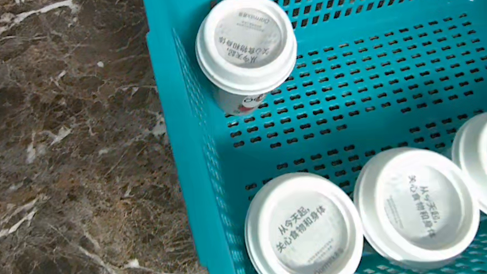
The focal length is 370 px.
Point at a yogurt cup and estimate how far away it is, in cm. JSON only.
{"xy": [245, 39], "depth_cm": 26.9}
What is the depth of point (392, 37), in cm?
35.2
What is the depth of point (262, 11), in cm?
27.2
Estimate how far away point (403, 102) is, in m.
0.338
